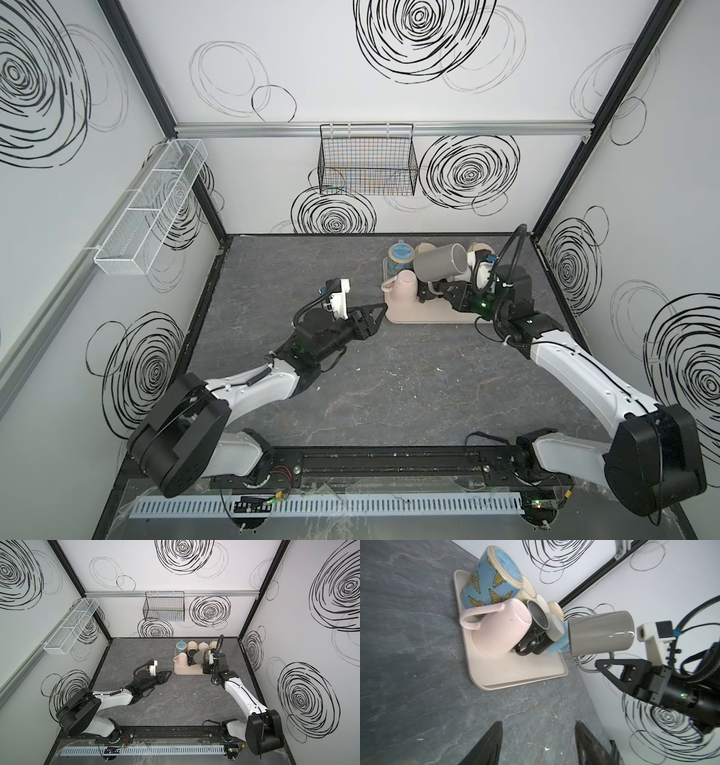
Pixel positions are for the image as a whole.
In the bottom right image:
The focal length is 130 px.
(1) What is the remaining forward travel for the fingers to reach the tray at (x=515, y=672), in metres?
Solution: 0.19 m
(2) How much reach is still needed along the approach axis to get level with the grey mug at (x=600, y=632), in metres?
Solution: 0.16 m
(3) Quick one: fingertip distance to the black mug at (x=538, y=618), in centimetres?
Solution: 24 cm
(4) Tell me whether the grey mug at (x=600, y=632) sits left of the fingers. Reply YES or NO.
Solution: NO
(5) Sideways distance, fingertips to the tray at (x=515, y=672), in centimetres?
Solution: Left 5 cm
